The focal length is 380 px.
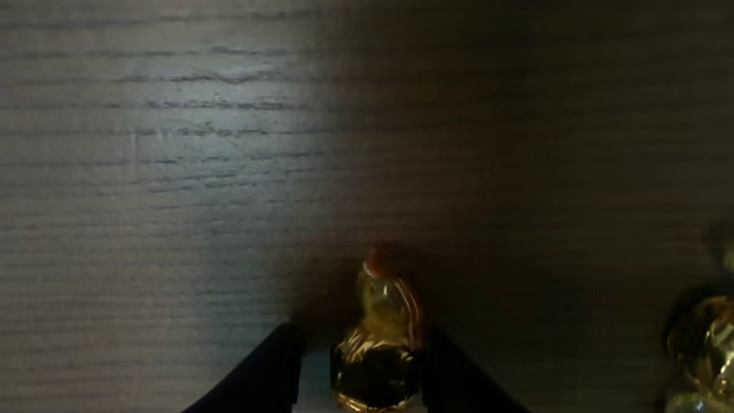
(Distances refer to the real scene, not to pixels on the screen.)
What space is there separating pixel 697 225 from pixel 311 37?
10.3 cm

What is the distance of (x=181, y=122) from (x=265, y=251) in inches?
1.39

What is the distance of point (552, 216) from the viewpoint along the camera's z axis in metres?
0.091

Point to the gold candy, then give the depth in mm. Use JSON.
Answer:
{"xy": [384, 327], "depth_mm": 84}

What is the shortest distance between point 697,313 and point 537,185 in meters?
0.053

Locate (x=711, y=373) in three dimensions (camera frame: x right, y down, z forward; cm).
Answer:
(8.2, 3.9, 8.8)

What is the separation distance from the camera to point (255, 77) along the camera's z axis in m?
0.082

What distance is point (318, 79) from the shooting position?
0.082 metres

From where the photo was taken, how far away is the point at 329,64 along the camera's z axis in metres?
0.081

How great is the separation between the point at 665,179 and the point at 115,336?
14.4cm

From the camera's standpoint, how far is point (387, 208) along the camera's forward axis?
0.090 metres

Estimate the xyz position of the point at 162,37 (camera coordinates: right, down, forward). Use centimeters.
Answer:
(-4.3, -3.7, 7.9)

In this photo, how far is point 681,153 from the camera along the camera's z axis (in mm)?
87

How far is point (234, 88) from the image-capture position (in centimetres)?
8.2

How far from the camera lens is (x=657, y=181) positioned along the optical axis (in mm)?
89
